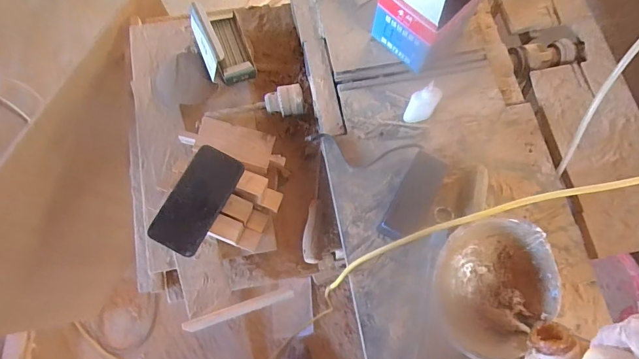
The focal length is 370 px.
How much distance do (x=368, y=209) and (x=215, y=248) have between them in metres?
0.248

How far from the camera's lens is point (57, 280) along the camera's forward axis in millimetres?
886

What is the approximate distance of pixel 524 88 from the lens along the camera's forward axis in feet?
2.004

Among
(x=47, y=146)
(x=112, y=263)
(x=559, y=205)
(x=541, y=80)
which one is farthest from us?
(x=112, y=263)

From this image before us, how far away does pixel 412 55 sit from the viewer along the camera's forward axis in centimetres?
59.7

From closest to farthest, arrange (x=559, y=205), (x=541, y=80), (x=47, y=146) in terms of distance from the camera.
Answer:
(x=559, y=205)
(x=541, y=80)
(x=47, y=146)

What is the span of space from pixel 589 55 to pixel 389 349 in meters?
0.593

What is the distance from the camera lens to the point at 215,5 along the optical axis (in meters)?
1.516

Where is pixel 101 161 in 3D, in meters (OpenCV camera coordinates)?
(-0.483, -0.039, 0.820)

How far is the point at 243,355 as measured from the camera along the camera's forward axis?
1121 mm

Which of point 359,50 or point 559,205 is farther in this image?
point 359,50

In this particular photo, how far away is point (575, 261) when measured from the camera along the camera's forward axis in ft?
1.725

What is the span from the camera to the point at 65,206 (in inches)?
31.36

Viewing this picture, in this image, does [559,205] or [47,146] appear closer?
[559,205]

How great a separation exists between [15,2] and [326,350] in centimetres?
161.7

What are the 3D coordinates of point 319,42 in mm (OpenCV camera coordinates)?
(1, -236, 644)

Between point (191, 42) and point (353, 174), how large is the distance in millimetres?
402

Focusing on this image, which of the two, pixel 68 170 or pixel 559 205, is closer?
pixel 559 205

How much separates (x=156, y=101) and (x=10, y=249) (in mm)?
413

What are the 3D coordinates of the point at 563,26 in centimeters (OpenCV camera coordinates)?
(42.6, -26.7, 65.6)

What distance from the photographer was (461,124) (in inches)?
23.20

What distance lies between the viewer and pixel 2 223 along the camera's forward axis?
663 mm

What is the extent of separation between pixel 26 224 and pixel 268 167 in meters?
0.512
